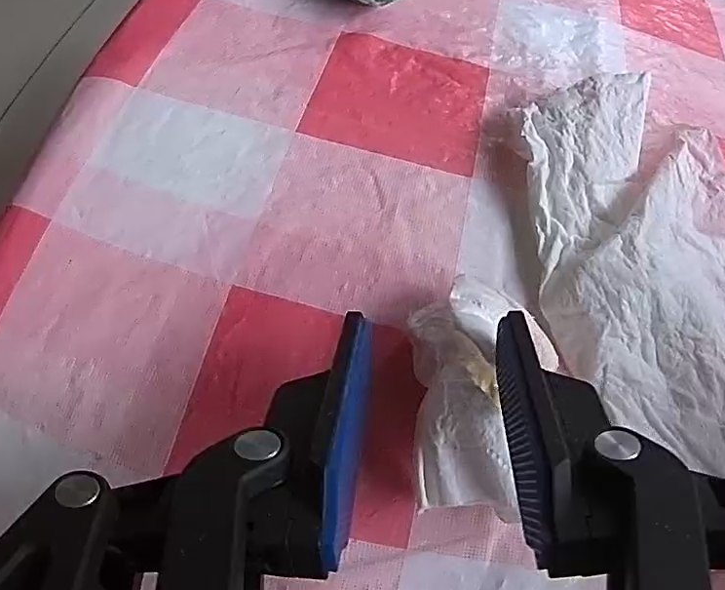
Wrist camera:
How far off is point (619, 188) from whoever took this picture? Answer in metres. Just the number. 0.168
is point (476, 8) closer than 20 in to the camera Yes
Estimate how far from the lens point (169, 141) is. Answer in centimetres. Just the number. 17.1
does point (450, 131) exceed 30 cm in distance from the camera No
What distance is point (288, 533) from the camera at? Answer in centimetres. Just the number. 7.3
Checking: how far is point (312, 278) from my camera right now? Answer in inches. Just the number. 6.2
